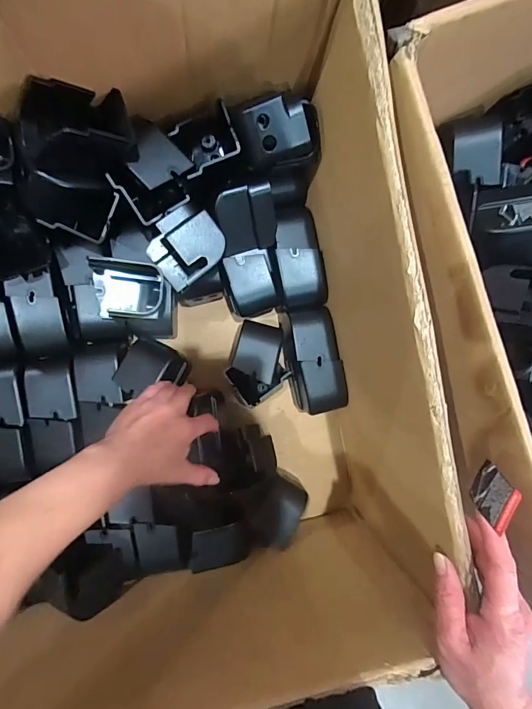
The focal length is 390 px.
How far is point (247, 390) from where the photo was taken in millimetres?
468

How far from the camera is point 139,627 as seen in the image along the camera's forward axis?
1.300 feet

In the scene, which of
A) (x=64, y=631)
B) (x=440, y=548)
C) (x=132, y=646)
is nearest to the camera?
(x=440, y=548)

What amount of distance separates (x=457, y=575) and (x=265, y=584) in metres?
0.21

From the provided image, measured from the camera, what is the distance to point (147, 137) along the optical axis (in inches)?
15.02

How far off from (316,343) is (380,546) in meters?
0.25

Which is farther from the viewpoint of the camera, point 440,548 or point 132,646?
point 132,646

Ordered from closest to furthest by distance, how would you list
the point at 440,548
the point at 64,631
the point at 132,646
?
the point at 440,548 < the point at 132,646 < the point at 64,631

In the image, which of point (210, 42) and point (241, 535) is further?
point (241, 535)

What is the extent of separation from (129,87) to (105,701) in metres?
0.53

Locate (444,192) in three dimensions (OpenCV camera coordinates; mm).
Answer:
(131, -119, 284)

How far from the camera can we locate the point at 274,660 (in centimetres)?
32.0

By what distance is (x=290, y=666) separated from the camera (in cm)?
31.2

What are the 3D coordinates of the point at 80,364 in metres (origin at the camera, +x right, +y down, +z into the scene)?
(-0.217, 0.011, 0.453)

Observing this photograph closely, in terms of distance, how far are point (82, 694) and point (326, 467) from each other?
358 millimetres

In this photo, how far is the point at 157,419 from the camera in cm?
36.9

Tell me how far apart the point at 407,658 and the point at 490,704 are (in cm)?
5.8

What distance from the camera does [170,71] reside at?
0.34 meters

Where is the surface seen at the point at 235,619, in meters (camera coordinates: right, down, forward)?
(-0.030, 0.257, 0.375)

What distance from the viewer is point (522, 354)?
38.0 cm

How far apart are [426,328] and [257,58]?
27.7cm

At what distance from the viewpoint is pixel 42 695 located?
331mm
